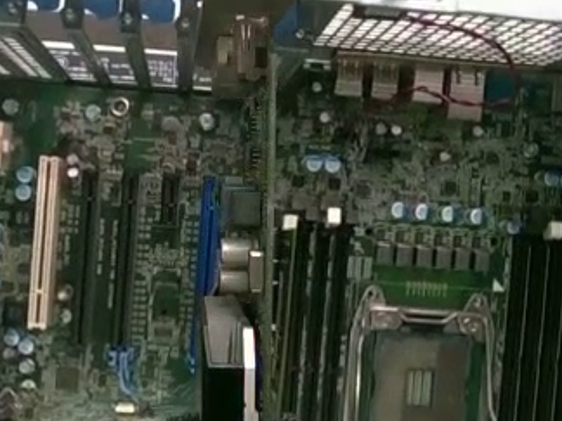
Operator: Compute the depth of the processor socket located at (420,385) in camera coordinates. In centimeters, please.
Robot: 36.3
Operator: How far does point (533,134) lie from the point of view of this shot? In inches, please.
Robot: 14.8
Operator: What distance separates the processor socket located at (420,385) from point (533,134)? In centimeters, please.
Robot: 14.5
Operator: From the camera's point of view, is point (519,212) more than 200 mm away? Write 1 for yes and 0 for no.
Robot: 1
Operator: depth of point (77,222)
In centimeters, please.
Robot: 33.9
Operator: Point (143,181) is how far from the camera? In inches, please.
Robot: 13.6
